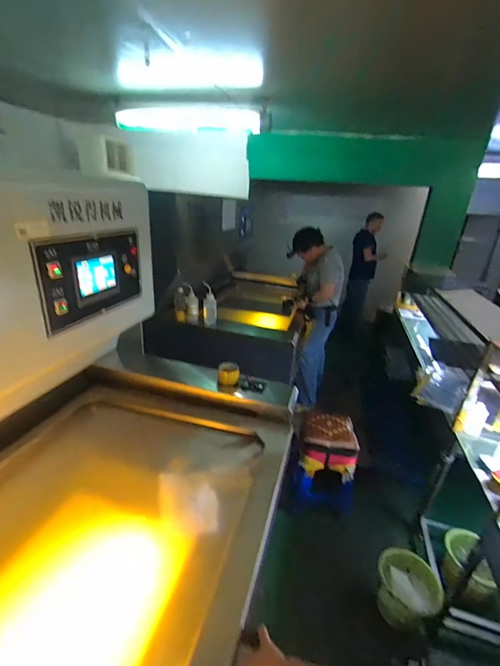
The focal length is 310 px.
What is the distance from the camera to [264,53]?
1825 millimetres

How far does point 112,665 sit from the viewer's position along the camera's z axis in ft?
2.637

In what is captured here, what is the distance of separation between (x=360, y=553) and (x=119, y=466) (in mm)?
1467

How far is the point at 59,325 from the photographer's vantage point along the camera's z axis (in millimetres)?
826

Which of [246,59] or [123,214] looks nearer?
[123,214]

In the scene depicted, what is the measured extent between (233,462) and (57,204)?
0.924 m

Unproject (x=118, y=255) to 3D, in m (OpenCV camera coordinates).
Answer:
(-0.430, -0.254, 1.024)

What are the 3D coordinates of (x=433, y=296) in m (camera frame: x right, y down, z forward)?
(1.456, -0.292, 2.484)

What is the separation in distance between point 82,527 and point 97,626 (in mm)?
246

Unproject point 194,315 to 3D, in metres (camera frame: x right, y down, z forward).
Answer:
(-0.316, -0.100, 1.774)

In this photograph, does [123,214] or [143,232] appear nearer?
[123,214]

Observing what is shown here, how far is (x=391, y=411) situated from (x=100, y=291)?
1.638 metres

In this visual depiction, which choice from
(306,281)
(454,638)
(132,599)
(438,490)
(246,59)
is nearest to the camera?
(132,599)

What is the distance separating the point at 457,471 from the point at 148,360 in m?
1.801

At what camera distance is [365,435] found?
6.532 feet

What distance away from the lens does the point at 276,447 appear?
41.77 inches

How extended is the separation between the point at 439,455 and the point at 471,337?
0.713 m

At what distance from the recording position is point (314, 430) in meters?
1.736

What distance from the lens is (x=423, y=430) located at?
1683 millimetres

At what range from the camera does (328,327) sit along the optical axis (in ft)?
7.994

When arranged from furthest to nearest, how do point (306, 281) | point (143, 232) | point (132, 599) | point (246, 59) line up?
point (306, 281)
point (246, 59)
point (143, 232)
point (132, 599)

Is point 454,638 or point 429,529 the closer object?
point 454,638

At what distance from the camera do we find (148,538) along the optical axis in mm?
979
